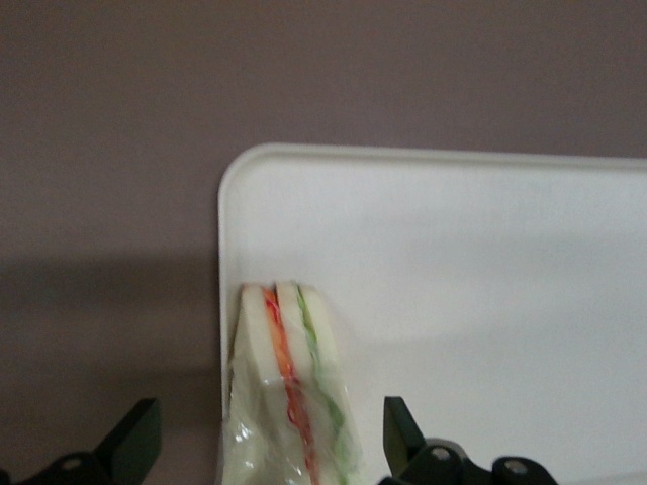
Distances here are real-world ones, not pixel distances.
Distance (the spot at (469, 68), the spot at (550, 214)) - 123 millimetres
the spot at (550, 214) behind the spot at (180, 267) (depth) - 52 millimetres
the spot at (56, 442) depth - 227 millimetres
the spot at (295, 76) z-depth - 250 millimetres
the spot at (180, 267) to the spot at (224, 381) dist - 75 millimetres
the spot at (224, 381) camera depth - 240 millimetres
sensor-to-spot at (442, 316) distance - 273 millimetres
